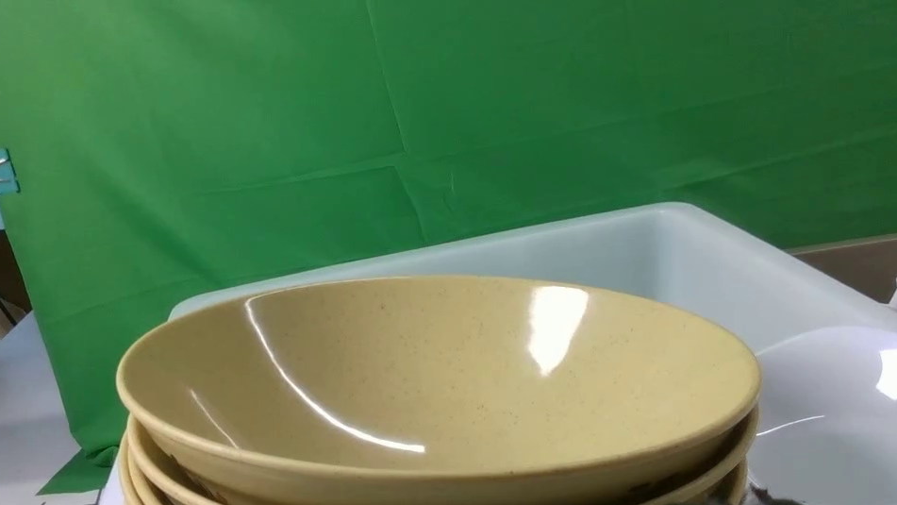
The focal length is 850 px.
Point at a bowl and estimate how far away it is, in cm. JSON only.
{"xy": [377, 404], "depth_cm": 36.8}
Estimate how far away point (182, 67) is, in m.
0.610
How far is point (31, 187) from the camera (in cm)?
64.3
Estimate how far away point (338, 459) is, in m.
0.341
